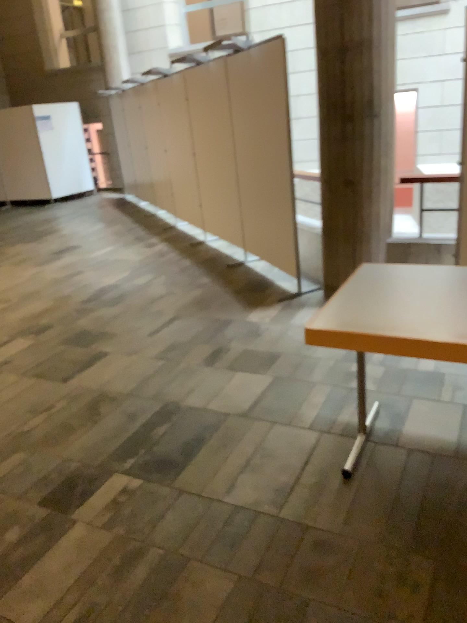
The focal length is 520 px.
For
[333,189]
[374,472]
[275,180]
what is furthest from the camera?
[275,180]

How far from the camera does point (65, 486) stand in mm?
2352

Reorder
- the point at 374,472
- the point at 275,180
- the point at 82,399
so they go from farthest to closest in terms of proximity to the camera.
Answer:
the point at 275,180 → the point at 82,399 → the point at 374,472

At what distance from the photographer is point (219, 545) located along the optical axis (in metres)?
1.95

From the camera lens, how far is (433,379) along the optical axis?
2.95 metres

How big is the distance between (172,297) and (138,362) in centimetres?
125

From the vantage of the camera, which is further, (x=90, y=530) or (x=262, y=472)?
(x=262, y=472)

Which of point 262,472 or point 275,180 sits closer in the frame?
point 262,472

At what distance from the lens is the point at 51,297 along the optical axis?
494cm

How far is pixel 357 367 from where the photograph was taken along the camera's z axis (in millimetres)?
2441

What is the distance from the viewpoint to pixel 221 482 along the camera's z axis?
229cm

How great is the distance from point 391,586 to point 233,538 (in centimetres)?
58

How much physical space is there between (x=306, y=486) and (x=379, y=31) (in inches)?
113

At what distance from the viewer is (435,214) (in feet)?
12.8

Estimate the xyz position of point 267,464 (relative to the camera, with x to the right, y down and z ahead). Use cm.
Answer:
(15, 70, 237)

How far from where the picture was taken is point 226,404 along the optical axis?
2.90 metres

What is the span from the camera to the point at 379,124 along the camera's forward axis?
3.56m

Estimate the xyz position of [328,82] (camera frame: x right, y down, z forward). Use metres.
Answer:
(0.64, -1.55, 3.58)

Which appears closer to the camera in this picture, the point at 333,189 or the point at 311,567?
the point at 311,567

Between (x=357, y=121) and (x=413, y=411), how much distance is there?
6.66 ft

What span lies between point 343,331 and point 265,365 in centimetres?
144

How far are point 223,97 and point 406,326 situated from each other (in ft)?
12.5

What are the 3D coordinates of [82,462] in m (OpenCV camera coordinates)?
(-0.73, 0.73, 2.51)
